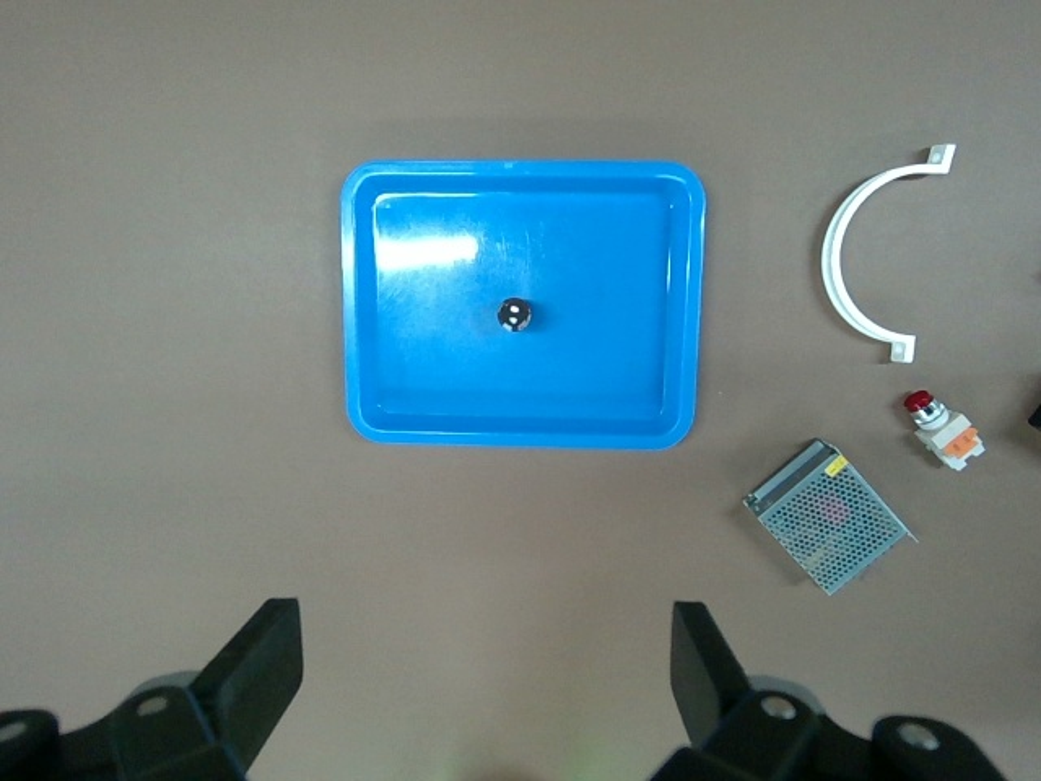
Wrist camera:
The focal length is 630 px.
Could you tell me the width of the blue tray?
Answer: 338 millimetres
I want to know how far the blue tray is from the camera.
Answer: 629 millimetres
